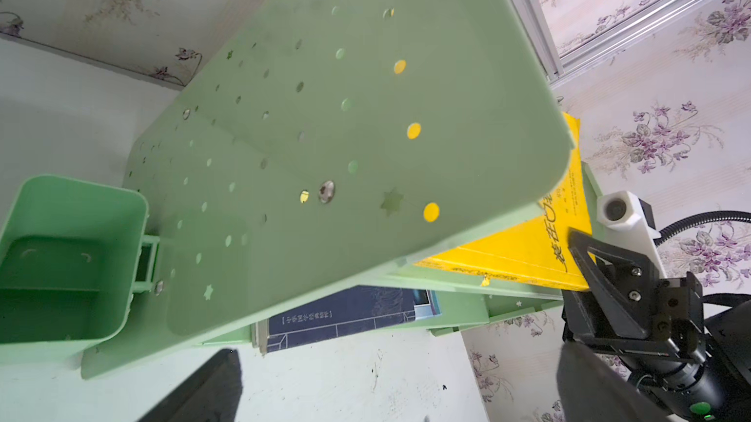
If the small green cup located at column 57, row 268 were pushed sideways toward the image's nearest edge, would it go right or left? Left
If grasping right here misses the navy book located at column 342, row 316, was the gripper too far to the right or left in the camera view? Right
When the small green cup located at column 57, row 268 is pulled away from the navy book located at column 342, row 316, which side of the small green cup located at column 57, row 268 goes first, left or right? Left
